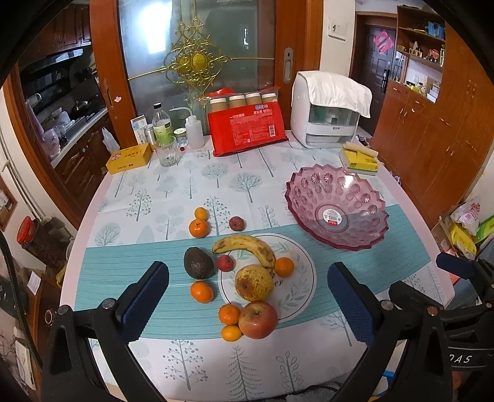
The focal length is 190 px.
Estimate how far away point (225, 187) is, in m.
0.545
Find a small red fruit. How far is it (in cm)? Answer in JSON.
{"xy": [225, 263], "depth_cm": 36.1}
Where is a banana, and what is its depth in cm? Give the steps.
Pixel: (235, 242)
Endpoints: (218, 240), (275, 256)
Size in pixels = sqrt((275 - 218)**2 + (256 - 240)**2) = 59 px
Actual size ~ 12.4 cm
Depth = focal length * actual size / size in pixels = 190 * 12.4 / 59 = 39.9 cm
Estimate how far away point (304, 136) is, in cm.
64.3
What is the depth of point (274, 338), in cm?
28.7
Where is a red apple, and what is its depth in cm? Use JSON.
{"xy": [258, 320], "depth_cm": 26.4}
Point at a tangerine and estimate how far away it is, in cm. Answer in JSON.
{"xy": [201, 291], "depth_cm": 31.2}
